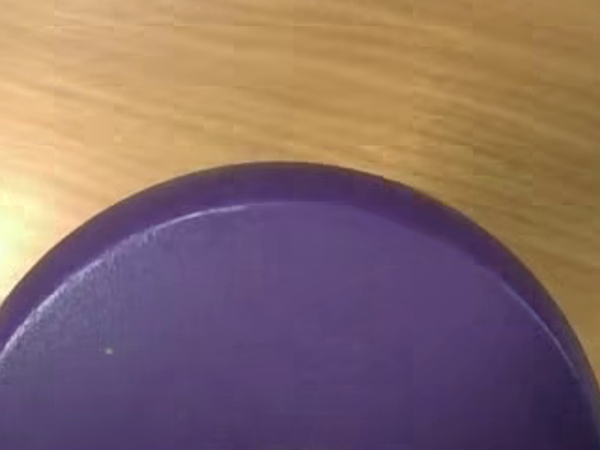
How far off is the spot at pixel (204, 55) from whoever took this picture?
A: 12.7 cm
B: 24.7 cm
-> B
I'm trying to figure out if the spot at pixel (301, 77) or the spot at pixel (589, 424) is closer to the camera. Which?
A: the spot at pixel (301, 77)
B: the spot at pixel (589, 424)
-> B
I need to know: is the spot at pixel (17, 172) nearer the camera than the spot at pixel (520, 393) is?
A: Yes
B: No
-> B
Camera distance of the spot at pixel (404, 292)?
A: 33.0 cm
B: 7.6 cm
C: 15.8 cm
-> B
the camera and the spot at pixel (64, 266) more than 4 cm apart?
A: Yes
B: No
-> A
